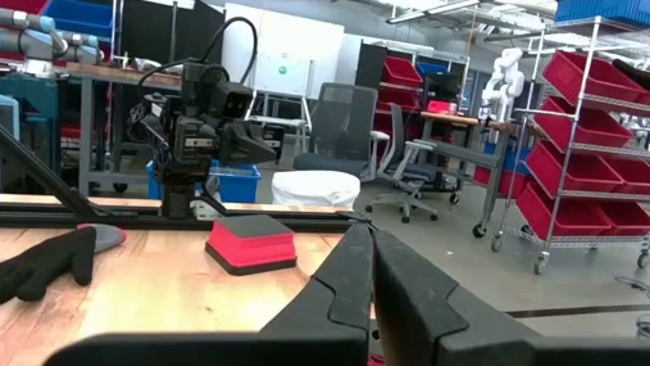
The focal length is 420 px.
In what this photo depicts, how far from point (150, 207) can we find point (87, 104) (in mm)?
1888

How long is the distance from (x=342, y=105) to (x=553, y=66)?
1.486 meters

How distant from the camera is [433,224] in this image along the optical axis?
369.2 centimetres

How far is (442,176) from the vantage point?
4276 millimetres

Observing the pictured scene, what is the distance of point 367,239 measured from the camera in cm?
9.7

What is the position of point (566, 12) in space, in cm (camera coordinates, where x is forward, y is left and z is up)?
(268.1, -159.7, 112.8)

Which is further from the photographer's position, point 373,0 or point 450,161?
point 373,0

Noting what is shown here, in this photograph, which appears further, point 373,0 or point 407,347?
point 373,0

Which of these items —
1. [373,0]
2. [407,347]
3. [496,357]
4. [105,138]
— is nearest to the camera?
[496,357]

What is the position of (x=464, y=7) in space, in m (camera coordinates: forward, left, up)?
(5.286, -1.813, 2.273)

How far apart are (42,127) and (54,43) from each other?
1.520 ft

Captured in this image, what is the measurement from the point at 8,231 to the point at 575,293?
288.3 cm

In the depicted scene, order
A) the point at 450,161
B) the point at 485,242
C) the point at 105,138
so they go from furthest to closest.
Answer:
the point at 450,161
the point at 485,242
the point at 105,138

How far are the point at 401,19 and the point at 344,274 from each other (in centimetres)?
592.2

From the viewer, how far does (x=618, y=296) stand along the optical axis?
8.556 ft

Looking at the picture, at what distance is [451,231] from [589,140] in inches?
49.11

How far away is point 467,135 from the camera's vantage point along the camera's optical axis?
3.767 m

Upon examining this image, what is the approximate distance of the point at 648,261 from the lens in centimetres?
331.1

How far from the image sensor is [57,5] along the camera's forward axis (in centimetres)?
346.2

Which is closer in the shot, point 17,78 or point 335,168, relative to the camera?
point 17,78

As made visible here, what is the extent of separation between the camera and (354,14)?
5.497 metres

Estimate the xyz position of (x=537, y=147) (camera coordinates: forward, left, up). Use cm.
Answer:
(295.7, -153.8, 25.9)

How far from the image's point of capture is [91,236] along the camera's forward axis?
0.596 meters
